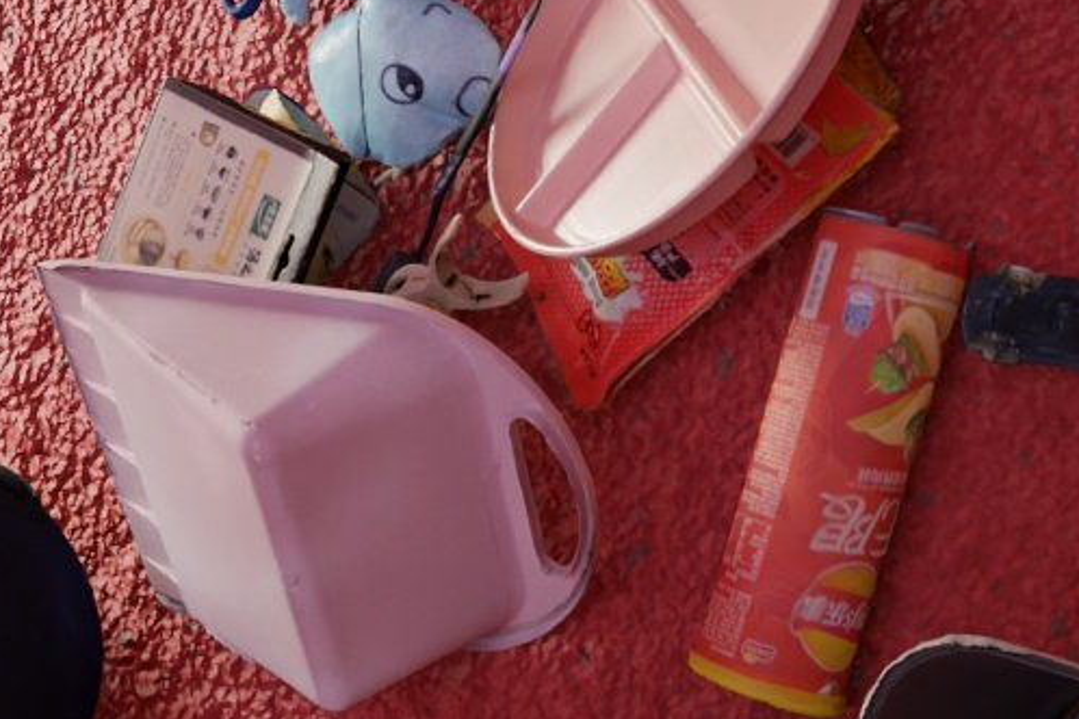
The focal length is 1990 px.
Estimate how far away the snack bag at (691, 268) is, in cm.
93.2
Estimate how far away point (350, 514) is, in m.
0.917
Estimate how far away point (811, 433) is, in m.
0.840
